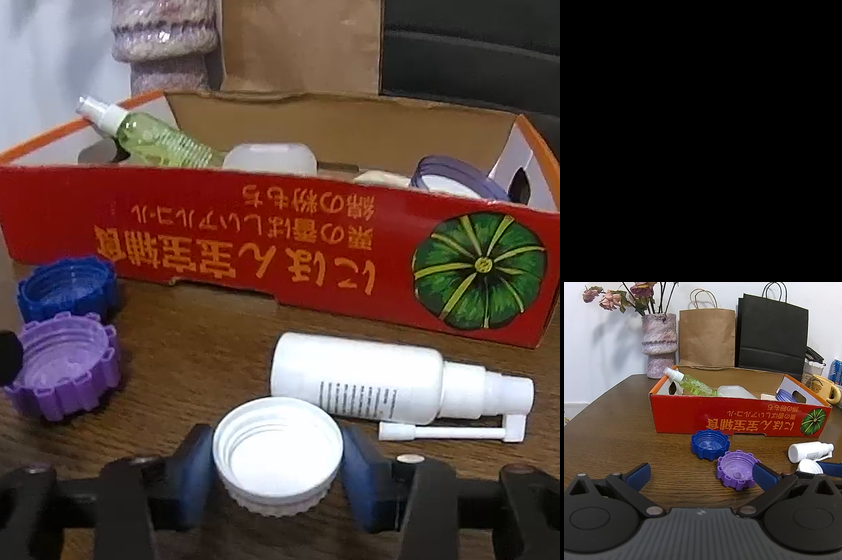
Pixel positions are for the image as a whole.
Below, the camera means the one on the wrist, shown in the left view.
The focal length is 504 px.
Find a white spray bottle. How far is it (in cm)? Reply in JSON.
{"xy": [365, 379], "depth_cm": 17.4}
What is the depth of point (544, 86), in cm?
40.4
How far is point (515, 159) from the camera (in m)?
0.323
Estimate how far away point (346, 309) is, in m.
0.242
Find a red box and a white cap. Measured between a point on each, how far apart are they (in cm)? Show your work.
Red box: at (277, 249), depth ≈ 23.5 cm
White cap: at (277, 455), depth ≈ 14.4 cm
Offset in the image plane ≈ 7.2 cm
Depth offset = 23.5 - 14.4 = 9.1 cm
Total distance = √(offset in the image plane² + depth offset²) = √(7.2² + 9.1²) = 11.6 cm
